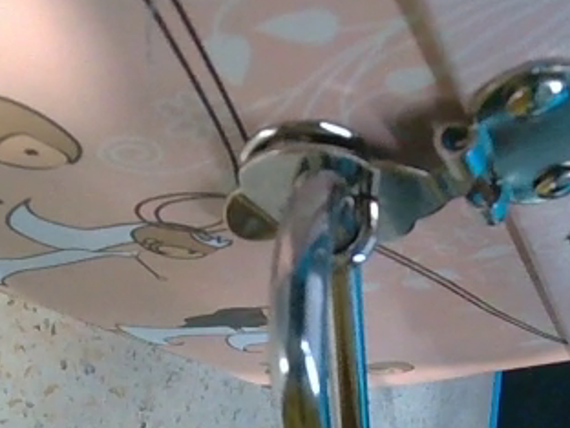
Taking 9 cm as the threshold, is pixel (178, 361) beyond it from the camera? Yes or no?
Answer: yes
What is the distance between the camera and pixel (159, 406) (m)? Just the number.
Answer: 0.199
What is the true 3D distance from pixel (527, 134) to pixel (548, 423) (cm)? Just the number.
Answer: 64.5
